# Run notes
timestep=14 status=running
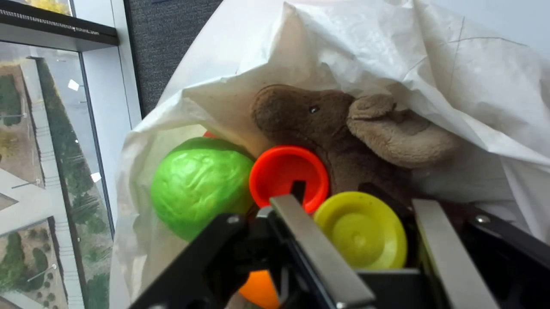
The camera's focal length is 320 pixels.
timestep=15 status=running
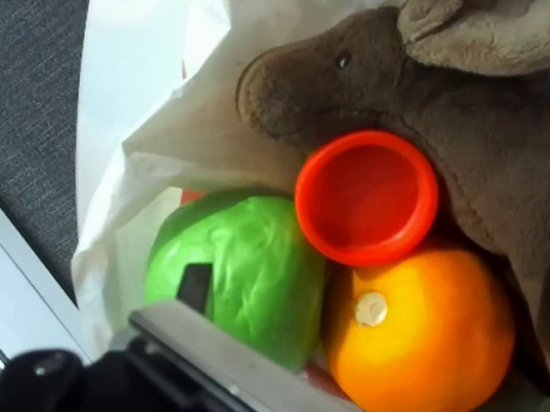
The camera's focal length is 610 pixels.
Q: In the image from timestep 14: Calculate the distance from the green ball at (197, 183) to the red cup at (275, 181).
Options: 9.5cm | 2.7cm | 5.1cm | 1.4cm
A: 5.1cm
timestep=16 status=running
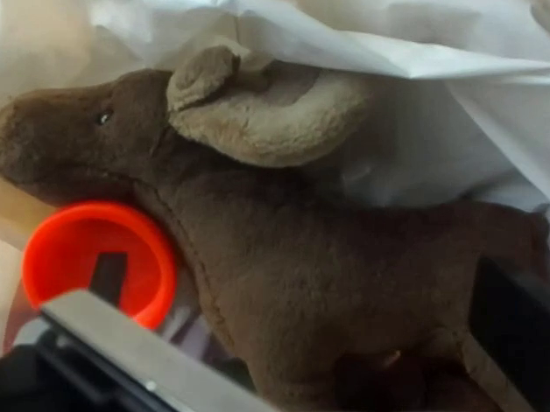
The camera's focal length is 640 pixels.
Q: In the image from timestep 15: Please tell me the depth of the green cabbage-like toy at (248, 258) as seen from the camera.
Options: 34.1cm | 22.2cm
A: 22.2cm
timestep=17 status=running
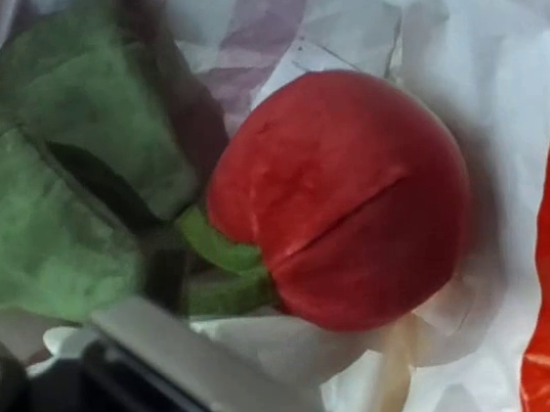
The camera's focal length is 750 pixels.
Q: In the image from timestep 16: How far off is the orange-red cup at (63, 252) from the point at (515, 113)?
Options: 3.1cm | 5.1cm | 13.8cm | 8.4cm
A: 13.8cm
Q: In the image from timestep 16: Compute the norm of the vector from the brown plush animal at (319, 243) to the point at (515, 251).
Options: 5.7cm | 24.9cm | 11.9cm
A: 5.7cm
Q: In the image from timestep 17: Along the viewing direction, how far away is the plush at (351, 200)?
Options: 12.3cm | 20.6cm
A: 20.6cm
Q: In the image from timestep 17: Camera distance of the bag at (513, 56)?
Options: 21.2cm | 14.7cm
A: 21.2cm
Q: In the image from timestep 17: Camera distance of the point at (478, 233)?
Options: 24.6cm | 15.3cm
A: 24.6cm
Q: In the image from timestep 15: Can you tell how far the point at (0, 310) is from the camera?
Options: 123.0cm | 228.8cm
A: 123.0cm
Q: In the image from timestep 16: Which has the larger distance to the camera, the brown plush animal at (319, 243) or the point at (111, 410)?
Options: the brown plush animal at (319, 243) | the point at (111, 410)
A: the brown plush animal at (319, 243)
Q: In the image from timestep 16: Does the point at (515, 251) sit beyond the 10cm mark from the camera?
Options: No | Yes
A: Yes
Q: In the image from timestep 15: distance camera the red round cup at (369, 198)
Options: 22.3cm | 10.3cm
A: 22.3cm
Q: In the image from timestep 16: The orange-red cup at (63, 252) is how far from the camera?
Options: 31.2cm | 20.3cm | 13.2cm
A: 20.3cm
